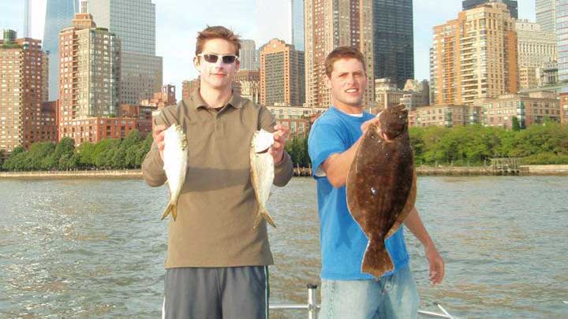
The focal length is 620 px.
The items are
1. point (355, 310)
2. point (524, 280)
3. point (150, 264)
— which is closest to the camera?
point (355, 310)

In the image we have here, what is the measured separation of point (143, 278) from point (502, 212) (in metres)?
24.2

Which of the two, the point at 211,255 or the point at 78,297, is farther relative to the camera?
the point at 78,297

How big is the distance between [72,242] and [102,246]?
7.14ft

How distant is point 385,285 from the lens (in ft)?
14.4

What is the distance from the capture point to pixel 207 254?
4.45m

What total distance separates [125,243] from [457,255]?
12357 mm

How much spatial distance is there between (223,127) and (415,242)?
19.4 metres

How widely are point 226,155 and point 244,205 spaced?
39cm

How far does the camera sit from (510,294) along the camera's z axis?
14.6 meters

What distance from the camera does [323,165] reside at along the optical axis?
4219mm

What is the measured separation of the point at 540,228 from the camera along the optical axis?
2738 centimetres

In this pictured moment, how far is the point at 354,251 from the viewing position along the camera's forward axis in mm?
4301

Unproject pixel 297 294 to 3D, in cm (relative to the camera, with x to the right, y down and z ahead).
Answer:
(32, 316, 1448)

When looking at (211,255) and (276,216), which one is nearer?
(211,255)

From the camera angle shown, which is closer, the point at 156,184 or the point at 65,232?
the point at 156,184

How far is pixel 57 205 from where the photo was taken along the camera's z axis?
157 ft

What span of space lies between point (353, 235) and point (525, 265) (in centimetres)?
1568

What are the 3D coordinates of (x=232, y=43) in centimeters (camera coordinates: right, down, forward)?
(-39, -88, 471)

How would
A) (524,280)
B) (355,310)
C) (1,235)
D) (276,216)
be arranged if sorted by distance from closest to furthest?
1. (355,310)
2. (524,280)
3. (1,235)
4. (276,216)

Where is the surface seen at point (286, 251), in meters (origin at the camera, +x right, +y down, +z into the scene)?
(0.09, 3.12, 21.03)

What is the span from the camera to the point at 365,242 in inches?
169

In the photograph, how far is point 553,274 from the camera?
55.6 ft
